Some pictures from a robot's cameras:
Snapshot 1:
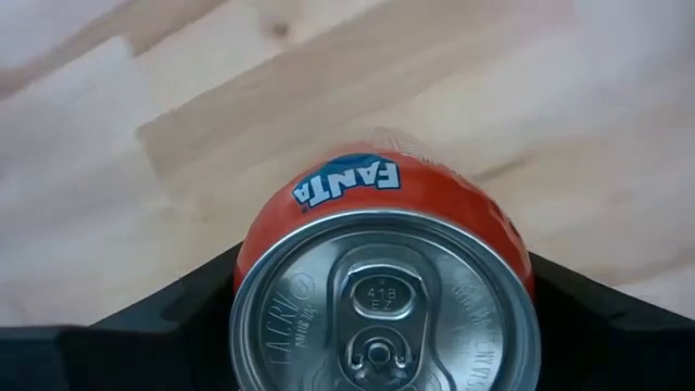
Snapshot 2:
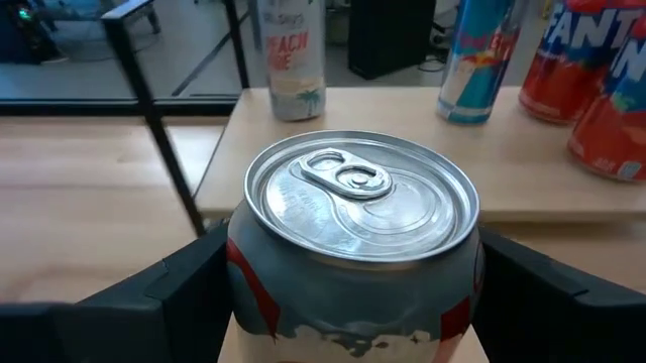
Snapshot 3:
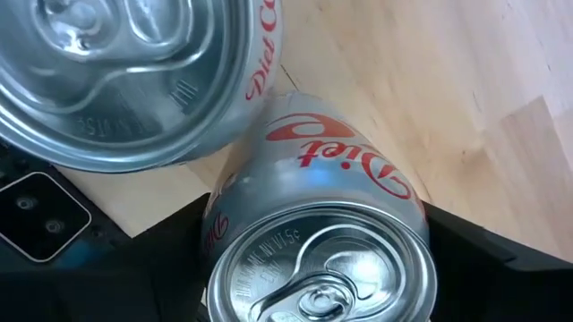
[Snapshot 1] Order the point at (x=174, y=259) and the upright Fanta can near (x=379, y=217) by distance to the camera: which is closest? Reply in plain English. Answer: Looking at the point at (x=174, y=259) and the upright Fanta can near (x=379, y=217), the camera sits closer to the upright Fanta can near (x=379, y=217).
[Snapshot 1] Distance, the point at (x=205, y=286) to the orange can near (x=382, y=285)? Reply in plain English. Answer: The point at (x=205, y=286) and the orange can near (x=382, y=285) are 0.036 m apart.
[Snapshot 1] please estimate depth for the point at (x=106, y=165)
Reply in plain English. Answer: In camera coordinates, the point at (x=106, y=165) has a depth of 0.191 m.
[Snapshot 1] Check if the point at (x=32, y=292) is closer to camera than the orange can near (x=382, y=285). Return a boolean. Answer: False
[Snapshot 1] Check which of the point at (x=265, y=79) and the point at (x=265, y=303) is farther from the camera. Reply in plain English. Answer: Between the point at (x=265, y=79) and the point at (x=265, y=303), the greater distance from the camera belongs to the point at (x=265, y=79).
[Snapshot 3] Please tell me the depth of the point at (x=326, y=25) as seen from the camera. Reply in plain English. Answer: Along the camera's viewing axis, the point at (x=326, y=25) is 0.157 m out.
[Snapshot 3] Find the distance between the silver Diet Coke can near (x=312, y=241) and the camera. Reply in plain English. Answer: The silver Diet Coke can near (x=312, y=241) has a depth from the camera of 0.066 m.
